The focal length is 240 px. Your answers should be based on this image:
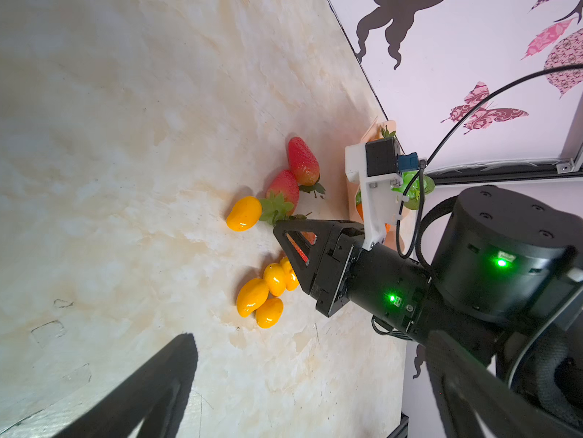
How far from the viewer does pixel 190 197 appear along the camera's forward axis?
21.8 centimetres

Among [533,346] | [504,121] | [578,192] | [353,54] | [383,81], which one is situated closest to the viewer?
[533,346]

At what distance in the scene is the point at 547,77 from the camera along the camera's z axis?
48.1 cm

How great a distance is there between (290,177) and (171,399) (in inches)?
9.06

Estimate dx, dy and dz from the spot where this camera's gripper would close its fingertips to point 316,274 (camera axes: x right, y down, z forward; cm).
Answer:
(1.5, -0.5, 10.6)

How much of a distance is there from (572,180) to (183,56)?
103.9 cm

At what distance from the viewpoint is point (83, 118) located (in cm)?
16.4

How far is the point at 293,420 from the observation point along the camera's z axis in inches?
12.98

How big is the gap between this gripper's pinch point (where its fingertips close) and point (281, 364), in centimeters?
24.7

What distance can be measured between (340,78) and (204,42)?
0.27m

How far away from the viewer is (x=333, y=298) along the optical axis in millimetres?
194

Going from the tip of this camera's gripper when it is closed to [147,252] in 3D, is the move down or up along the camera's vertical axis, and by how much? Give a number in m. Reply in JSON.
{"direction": "up", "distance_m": 0.024}

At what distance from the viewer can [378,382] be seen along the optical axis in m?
0.56

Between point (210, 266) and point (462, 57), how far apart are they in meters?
0.62

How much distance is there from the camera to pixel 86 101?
164 millimetres

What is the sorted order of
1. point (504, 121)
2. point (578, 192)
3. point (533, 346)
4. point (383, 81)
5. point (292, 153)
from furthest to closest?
point (578, 192) → point (504, 121) → point (383, 81) → point (292, 153) → point (533, 346)

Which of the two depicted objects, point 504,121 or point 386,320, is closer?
point 386,320

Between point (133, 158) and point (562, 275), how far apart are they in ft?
0.90

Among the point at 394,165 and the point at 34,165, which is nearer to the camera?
the point at 34,165

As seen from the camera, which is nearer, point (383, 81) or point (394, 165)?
point (394, 165)

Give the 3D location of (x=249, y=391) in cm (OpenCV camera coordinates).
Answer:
(-4.4, 17.2, 27.2)

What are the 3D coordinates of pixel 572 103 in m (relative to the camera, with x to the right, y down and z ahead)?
(0.660, -0.253, 0.519)

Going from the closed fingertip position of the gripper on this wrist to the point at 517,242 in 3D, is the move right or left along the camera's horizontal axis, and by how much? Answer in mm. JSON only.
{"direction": "right", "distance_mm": 106}

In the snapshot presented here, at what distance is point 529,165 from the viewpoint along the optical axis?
2.415ft

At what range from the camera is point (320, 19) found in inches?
14.56

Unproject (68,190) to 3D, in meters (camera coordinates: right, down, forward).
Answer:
(-0.137, -0.017, 0.160)

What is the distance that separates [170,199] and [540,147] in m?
0.97
